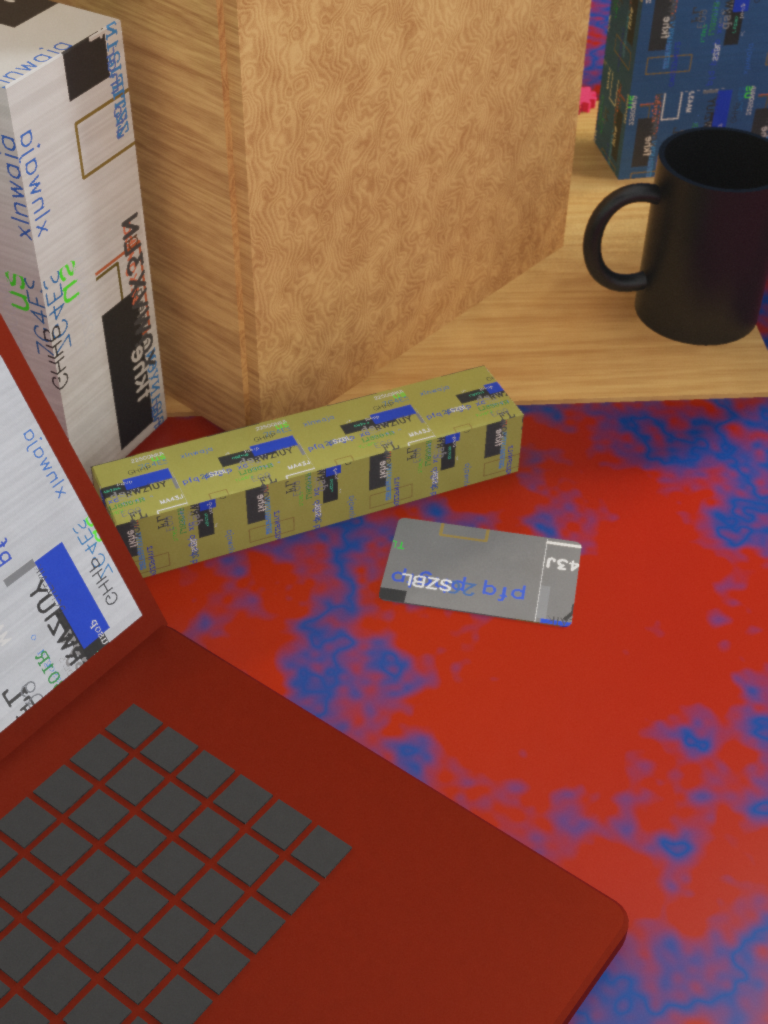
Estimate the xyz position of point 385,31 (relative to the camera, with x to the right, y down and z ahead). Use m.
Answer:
(0.001, -0.211, 0.624)

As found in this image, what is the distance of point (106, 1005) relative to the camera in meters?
0.473

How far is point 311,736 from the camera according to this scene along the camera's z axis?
558 millimetres

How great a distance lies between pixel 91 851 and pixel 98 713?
0.212 ft

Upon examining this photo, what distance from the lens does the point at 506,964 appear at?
19.18 inches

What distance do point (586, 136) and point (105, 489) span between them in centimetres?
47.0

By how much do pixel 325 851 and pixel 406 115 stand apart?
0.344m

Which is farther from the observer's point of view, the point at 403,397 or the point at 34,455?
the point at 403,397

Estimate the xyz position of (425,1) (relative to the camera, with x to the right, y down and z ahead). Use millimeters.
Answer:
(19, -229, 636)

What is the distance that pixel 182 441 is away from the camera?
70.8cm

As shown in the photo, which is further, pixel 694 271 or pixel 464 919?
pixel 694 271

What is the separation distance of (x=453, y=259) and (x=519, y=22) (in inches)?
4.88

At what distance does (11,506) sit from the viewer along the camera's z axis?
550 millimetres

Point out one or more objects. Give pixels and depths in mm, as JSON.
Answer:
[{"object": "box", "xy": [309, 469], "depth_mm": 638}]

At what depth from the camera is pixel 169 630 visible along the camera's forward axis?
599 millimetres

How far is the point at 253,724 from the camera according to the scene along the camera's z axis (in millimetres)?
562

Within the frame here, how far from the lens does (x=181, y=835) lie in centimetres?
52.3

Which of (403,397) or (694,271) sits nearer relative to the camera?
(403,397)
